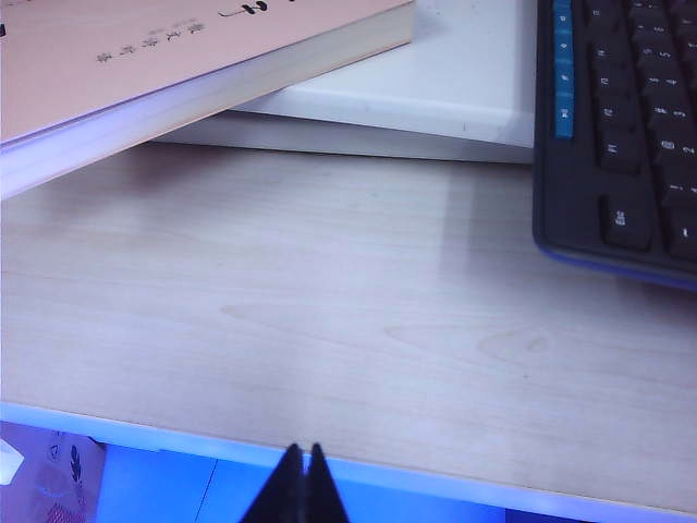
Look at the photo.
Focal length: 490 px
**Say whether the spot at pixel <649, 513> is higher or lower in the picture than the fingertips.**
lower

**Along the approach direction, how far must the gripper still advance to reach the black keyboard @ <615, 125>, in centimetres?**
12 centimetres

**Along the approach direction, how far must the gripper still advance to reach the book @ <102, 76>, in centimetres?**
16 centimetres

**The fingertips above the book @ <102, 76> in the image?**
no

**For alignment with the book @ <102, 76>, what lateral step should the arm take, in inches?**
left by 4 inches

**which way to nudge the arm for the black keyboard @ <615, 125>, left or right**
right

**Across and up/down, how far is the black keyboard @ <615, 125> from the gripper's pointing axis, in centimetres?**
right by 10 centimetres, up by 3 centimetres

